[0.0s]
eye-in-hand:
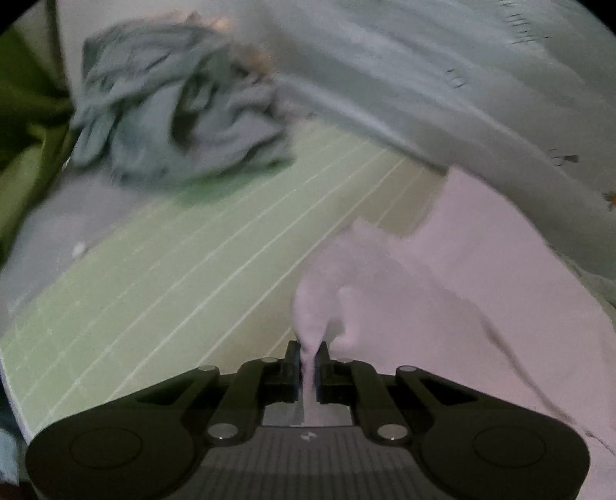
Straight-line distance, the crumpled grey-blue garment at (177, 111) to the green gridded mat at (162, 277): one hundred ninety-two millimetres.
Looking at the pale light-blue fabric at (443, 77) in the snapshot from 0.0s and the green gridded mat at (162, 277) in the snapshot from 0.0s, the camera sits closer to the green gridded mat.
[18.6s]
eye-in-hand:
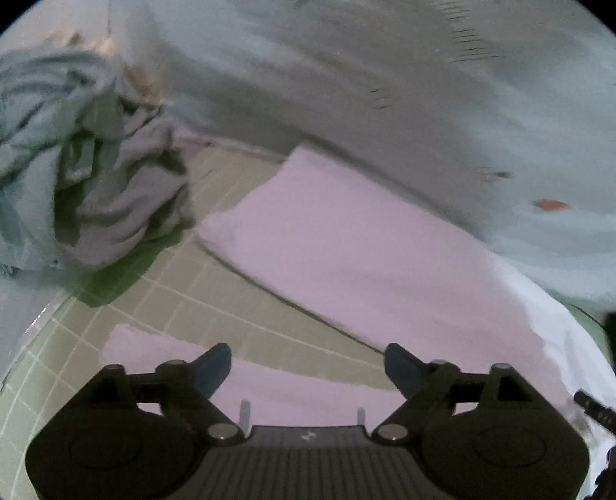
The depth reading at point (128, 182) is two hundred forty millimetres.
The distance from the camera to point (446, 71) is two hundred seventy-seven millimetres.
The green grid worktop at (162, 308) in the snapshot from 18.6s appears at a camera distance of two hundred thirty-six millimetres.
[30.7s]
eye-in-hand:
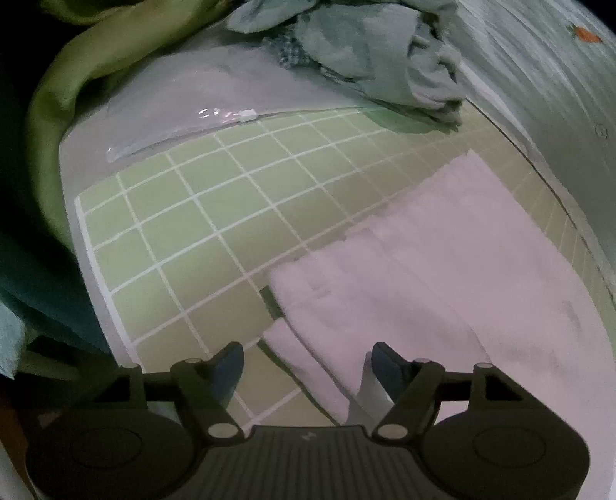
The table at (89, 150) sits one hundred eighty-eight millimetres from the camera.
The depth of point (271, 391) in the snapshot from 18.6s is two hundred thirteen millimetres.
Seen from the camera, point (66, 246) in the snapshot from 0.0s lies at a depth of two hundred sixty millimetres.
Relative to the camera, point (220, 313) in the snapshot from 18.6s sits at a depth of two hundred forty-nine millimetres.
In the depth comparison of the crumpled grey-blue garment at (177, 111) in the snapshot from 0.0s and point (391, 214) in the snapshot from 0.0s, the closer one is the crumpled grey-blue garment at (177, 111) in the snapshot from 0.0s.
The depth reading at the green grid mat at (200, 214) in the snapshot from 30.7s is one hundred eighty-eight millimetres.
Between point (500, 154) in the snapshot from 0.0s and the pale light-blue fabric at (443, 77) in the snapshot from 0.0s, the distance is one hundred fifty-five millimetres.
